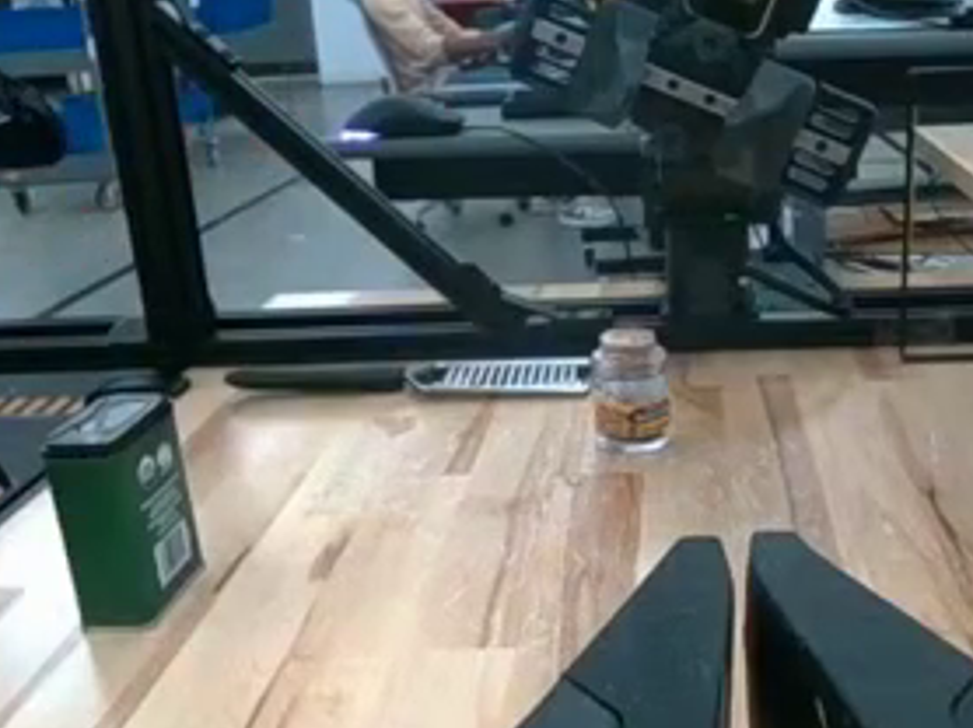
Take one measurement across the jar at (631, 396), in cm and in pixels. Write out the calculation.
True size ≈ 6.3 cm
Opposite edges: (631, 330), (631, 449)
Size in the image = 449 − 330 = 119 px
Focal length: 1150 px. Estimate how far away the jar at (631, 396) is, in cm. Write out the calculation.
Distance from the camera = focal length × true size ÷ size in the image = 1150 × 6.3 ÷ 119 = 60.9 cm
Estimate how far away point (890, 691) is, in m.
0.07
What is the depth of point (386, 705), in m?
0.41
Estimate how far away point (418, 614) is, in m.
0.47
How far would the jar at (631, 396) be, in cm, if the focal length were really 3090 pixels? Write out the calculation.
Distance from the camera = focal length × true size ÷ size in the image = 3090 × 6.3 ÷ 119 = 163.6 cm
